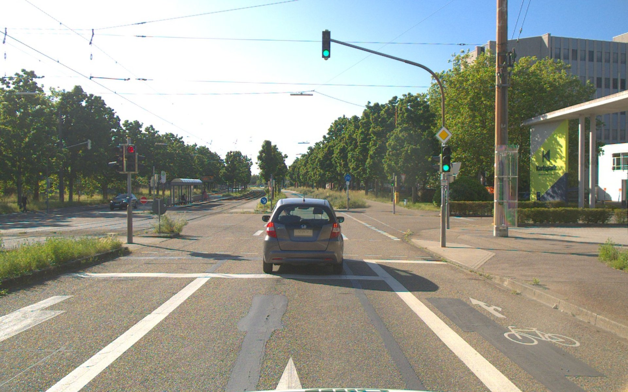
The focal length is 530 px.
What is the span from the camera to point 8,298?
804 centimetres

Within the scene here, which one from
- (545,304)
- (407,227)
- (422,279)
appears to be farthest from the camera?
(407,227)

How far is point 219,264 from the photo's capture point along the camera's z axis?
12152 mm

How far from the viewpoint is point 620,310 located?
22.8 feet

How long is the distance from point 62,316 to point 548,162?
49038mm

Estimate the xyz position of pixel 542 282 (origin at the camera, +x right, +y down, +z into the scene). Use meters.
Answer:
(3.90, 1.50, 9.24)

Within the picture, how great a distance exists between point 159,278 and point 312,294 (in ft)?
11.1

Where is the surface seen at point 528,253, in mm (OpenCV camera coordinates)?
(5830, 1604, 14690)

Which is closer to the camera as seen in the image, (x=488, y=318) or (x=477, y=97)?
(x=488, y=318)

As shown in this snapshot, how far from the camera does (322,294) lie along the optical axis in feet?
28.2

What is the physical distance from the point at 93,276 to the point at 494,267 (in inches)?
342

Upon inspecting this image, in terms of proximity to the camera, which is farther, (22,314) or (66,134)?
(66,134)

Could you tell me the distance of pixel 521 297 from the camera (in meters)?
8.67

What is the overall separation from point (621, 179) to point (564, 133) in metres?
36.3

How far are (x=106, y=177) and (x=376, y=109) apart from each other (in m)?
40.7

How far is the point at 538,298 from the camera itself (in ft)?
28.3

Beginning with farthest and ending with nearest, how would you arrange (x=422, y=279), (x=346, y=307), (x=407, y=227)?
(x=407, y=227) > (x=422, y=279) > (x=346, y=307)

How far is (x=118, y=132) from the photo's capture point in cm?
7715

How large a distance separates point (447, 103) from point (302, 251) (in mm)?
51429

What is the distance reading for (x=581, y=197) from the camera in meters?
43.4

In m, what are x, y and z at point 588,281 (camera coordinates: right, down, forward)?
(4.90, 1.53, 9.58)

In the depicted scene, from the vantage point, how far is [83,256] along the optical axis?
11961 mm

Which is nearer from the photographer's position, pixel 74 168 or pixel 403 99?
pixel 403 99
